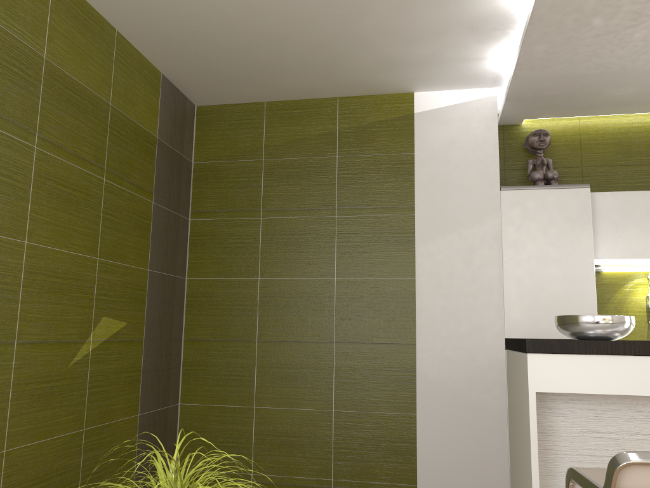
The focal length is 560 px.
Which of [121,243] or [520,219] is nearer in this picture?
[121,243]

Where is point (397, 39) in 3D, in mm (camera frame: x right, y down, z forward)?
(402, -1130, 3117)

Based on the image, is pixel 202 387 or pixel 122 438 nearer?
pixel 122 438

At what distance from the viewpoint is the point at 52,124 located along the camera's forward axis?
2536mm

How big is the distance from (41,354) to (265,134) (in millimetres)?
2113

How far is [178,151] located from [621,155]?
3.05 metres

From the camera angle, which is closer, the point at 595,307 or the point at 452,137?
the point at 595,307

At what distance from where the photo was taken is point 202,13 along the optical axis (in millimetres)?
2893

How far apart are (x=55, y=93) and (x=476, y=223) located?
8.13 feet

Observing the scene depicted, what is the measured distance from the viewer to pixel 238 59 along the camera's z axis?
3374 millimetres

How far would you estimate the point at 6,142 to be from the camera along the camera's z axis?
2.26 m

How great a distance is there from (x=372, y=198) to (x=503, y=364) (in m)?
1.32

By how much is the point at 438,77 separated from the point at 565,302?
5.23 feet

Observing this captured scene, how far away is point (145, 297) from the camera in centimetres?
334

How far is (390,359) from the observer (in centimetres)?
354

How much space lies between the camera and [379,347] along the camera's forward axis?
3568 mm

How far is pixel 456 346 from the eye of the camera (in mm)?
3483

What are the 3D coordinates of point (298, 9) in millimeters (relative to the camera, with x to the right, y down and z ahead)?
(-136, -1182, 2845)

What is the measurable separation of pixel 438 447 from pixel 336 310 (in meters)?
1.04

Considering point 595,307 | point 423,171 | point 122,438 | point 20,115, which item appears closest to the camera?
point 20,115

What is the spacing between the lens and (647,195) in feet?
11.6

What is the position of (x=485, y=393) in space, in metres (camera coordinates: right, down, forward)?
(0.97, 0.90, 3.41)

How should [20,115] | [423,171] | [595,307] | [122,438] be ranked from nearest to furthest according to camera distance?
[20,115] → [122,438] → [595,307] → [423,171]
